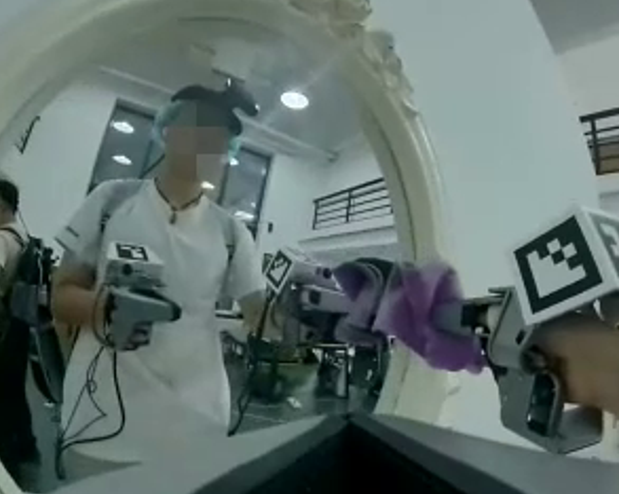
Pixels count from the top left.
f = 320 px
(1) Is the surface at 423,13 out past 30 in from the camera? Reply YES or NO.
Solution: NO
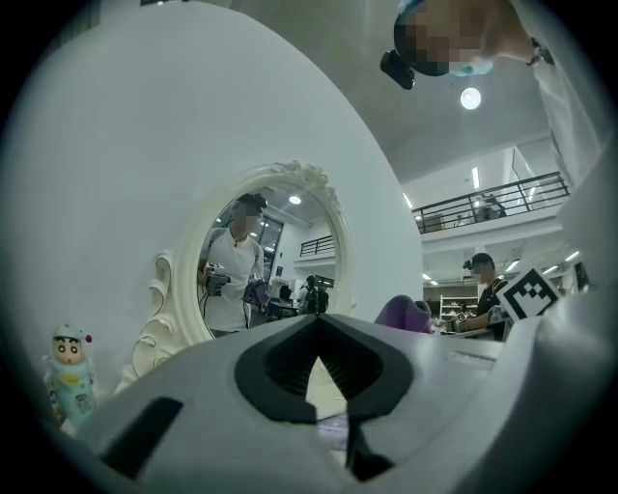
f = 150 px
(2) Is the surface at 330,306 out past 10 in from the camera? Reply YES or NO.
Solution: YES
